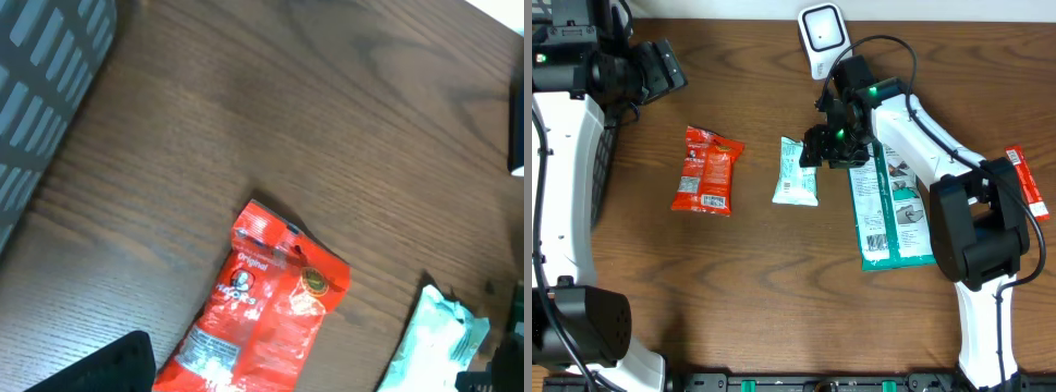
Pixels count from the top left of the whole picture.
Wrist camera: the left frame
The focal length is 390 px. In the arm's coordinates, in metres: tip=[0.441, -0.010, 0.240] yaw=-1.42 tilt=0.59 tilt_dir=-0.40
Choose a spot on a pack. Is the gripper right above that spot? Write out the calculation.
Pack: at (429, 365)
Where the gripper would land: (224, 269)
Gap right in the image ≈ 0.199 m
Gap up in the image ≈ -0.099 m
Image right, in the arm's axes = (cos(yaw), sin(yaw)) = (cos(-1.42), sin(-1.42)) = (0.150, -0.989)
Image up, in the arm's axes = (-sin(yaw), cos(yaw)) = (0.989, 0.150)
Move = gap right × image right + gap up × image up = 0.199 × (0.150, -0.989) + (-0.099) × (0.989, 0.150) = (-0.068, -0.212) m
Target = tip + move = (0.441, -0.010) + (-0.068, -0.212) = (0.373, -0.222) m
Length of the move = √((-0.068)² + (-0.212)²) = 0.223 m
Lined up (within 0.02 m)? 0.223 ≥ 0.02, so no
